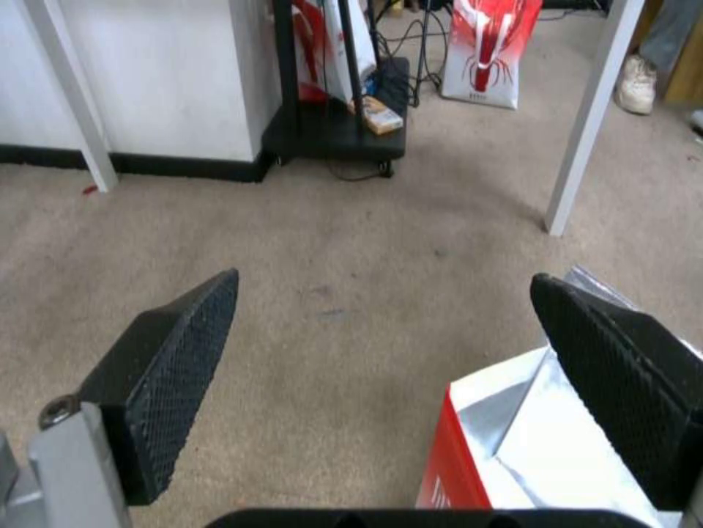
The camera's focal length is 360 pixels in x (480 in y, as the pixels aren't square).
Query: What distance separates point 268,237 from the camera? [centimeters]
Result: It's about 87.6cm away.
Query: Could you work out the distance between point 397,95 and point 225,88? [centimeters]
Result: I'd say 57.8cm.
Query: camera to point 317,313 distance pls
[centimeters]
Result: Roughly 72.0cm from the viewpoint.
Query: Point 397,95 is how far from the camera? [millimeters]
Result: It's 1219mm away.
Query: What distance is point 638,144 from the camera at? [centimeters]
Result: Around 118.2cm.
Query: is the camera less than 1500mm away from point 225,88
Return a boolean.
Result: True
